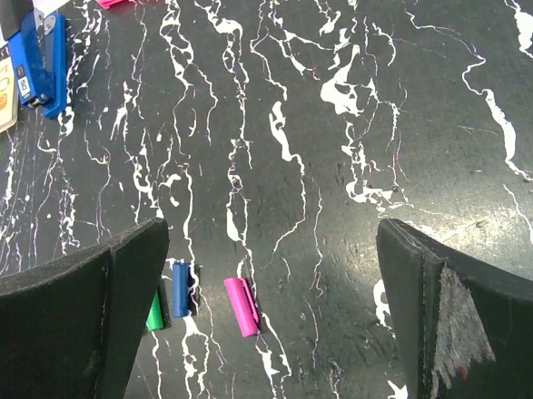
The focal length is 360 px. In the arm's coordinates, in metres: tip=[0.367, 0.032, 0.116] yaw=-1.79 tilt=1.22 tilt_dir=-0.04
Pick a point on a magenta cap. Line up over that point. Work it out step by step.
Magenta cap: at (241, 306)
Spot straight below the gripper: (341, 250)
Gap right in the picture ≈ -0.071 m
Gap up in the picture ≈ -0.036 m
Picture right, in the arm's axes = (cos(yaw), sin(yaw)) = (cos(-1.79), sin(-1.79)) = (-0.217, -0.976)
Picture up, in the arm's axes = (-sin(yaw), cos(yaw)) = (0.976, -0.217)
Move = gap right * picture right + gap up * picture up = -0.071 * (-0.217, -0.976) + (-0.036) * (0.976, -0.217) = (-0.020, 0.077) m
New position = tip + move = (0.367, 0.032) + (-0.020, 0.077) = (0.347, 0.109) m
Distance to move = sqrt((-0.020)^2 + 0.077^2) = 0.080 m
Lined up before the move (within 0.02 m)? 0.080 >= 0.02, so no
